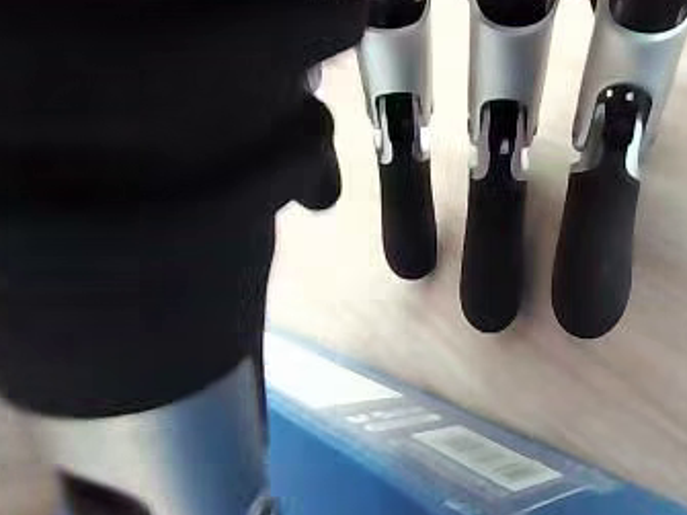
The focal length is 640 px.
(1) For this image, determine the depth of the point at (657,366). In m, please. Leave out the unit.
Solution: 0.130
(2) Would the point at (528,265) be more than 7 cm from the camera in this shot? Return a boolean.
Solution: true
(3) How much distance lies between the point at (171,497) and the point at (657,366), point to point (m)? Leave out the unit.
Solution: 0.102
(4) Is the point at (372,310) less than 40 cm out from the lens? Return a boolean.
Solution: true
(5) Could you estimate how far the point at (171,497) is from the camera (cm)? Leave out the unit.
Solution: 7.3
